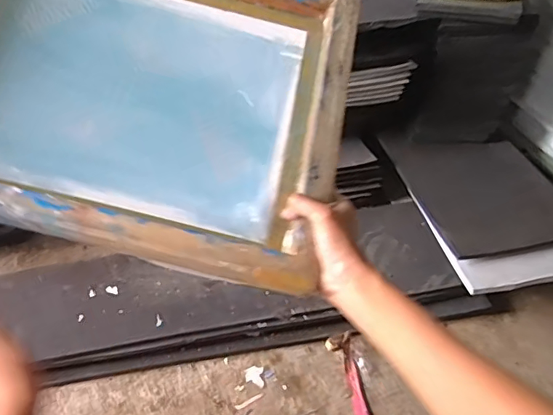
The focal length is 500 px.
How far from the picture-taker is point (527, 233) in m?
0.93

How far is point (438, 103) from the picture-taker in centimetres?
100.7

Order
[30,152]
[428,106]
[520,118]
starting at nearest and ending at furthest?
[30,152] → [428,106] → [520,118]

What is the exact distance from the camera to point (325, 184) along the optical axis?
1.574 feet

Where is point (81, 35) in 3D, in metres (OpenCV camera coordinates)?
(-0.210, -0.185, 0.510)

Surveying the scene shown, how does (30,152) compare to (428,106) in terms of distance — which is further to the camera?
(428,106)

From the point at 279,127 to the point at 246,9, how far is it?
0.16 metres

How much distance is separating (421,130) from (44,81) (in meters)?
0.78

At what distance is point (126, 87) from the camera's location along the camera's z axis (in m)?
0.51

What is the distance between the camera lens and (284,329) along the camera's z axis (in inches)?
34.10

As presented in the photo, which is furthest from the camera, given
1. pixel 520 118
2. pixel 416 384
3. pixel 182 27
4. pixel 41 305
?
pixel 520 118

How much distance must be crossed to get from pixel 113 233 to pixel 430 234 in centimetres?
68.9

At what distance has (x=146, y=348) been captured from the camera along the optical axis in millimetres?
821

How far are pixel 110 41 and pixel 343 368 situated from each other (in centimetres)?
62.6

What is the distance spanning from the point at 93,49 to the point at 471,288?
69.4cm

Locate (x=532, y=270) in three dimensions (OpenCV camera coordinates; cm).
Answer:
(41.7, 10.1, 88.9)

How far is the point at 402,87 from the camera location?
94.6cm

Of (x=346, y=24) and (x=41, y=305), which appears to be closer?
(x=346, y=24)

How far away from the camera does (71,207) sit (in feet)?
1.38

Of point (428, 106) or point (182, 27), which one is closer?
point (182, 27)

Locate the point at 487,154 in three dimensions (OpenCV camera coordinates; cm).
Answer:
(39.0, -10.1, 98.9)

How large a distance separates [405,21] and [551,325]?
1.923 ft

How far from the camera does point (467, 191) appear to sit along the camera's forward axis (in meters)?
0.98
